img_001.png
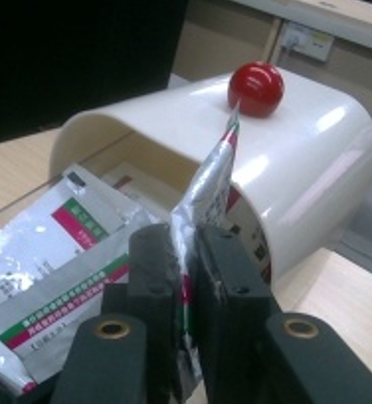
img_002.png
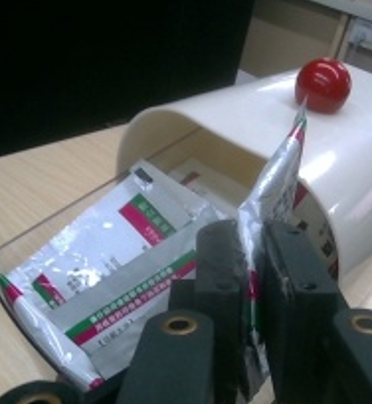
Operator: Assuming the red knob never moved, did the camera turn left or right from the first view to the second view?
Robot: left
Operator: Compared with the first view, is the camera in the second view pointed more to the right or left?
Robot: left
